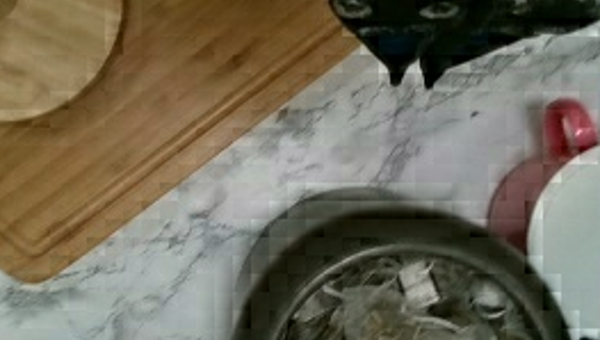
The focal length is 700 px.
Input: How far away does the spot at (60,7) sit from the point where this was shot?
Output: I'd say 38.9 centimeters.
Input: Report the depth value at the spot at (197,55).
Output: Approximately 42.2 centimeters.
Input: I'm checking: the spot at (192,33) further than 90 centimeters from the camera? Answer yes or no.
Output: no
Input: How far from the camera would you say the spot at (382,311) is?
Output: 30.1 centimeters, roughly.
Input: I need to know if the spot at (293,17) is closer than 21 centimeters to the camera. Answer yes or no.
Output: no
